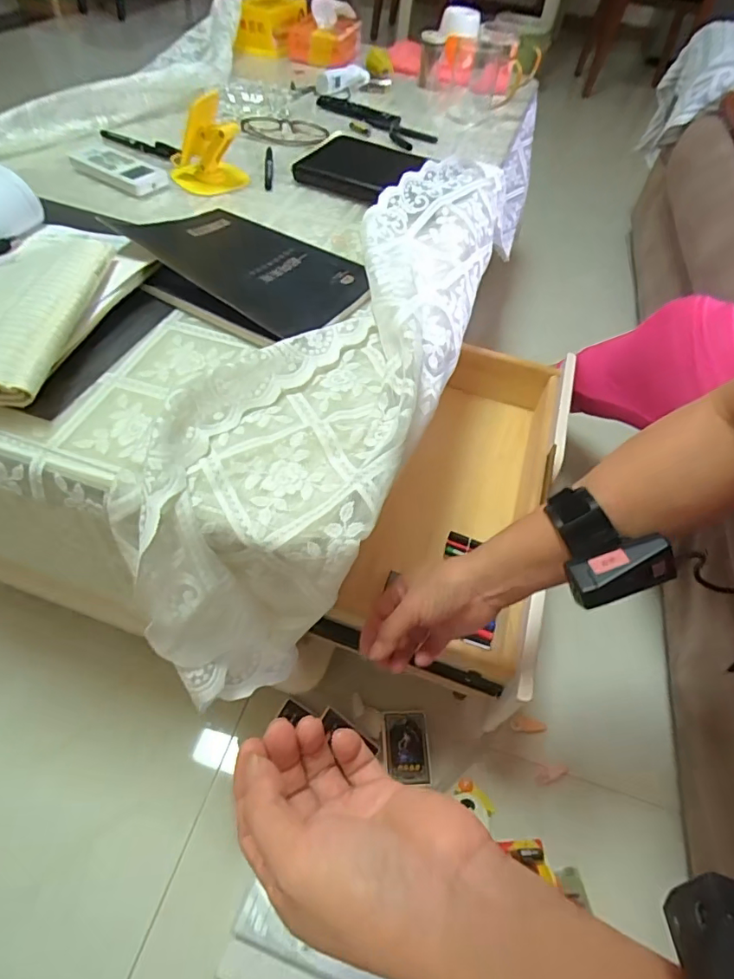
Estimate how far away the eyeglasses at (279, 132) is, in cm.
76.5
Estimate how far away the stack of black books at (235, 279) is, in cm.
52.0
